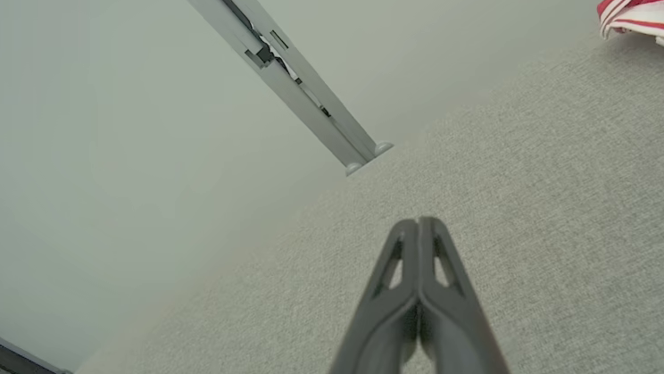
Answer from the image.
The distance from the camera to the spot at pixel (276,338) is 0.33 m.
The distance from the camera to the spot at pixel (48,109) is 0.84 m.
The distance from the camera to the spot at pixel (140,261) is 1.02 m.
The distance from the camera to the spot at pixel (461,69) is 0.73 m.
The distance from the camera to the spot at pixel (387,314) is 0.08 m.
